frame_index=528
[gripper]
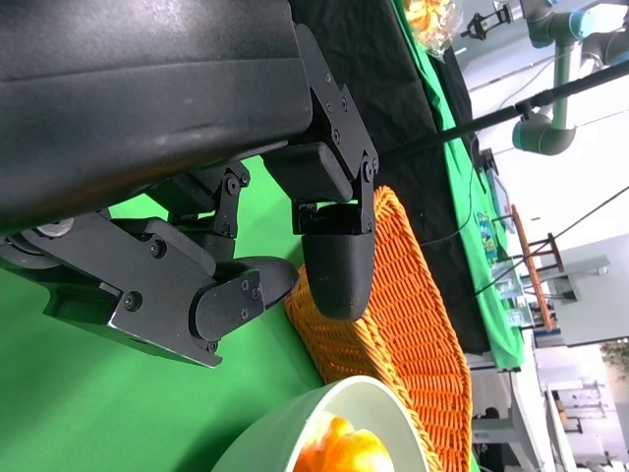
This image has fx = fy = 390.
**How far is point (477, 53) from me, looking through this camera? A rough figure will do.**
1.55 metres

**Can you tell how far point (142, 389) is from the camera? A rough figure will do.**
0.21 metres

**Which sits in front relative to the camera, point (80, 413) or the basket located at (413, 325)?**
Point (80, 413)

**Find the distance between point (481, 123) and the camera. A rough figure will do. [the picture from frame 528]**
0.77 metres

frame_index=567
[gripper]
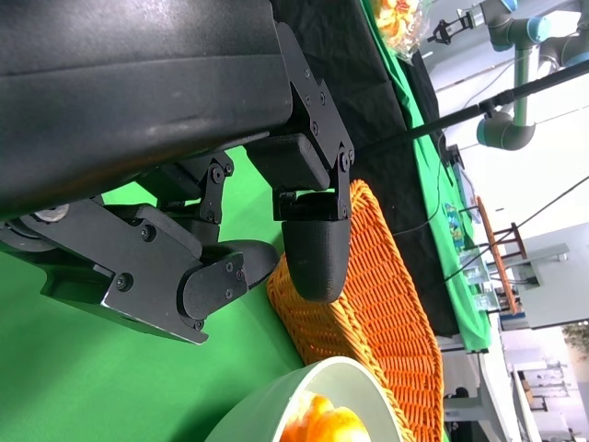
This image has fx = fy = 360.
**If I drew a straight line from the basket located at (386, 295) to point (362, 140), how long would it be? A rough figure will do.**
0.51 metres

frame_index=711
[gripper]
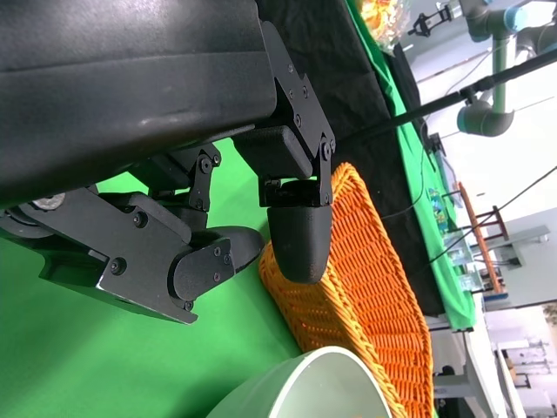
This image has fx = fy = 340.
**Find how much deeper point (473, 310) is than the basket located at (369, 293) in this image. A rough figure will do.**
0.58 metres

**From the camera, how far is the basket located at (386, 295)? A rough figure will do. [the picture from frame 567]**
0.46 metres

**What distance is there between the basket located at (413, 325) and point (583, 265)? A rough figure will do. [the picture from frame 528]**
1.39 metres

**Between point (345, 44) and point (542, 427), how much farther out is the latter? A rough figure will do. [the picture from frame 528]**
0.52 metres

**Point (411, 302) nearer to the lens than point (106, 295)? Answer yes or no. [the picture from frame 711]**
No

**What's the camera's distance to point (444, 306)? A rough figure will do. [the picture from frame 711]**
1.01 metres

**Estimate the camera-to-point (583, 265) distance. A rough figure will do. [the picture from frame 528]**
1.51 metres

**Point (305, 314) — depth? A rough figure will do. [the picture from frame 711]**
0.31 metres

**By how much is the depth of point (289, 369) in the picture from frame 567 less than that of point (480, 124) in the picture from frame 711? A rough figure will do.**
1.11 metres

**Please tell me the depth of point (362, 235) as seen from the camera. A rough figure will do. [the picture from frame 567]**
0.44 metres

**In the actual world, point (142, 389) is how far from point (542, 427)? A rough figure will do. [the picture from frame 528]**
1.53 metres

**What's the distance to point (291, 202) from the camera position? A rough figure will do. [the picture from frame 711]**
0.14 metres

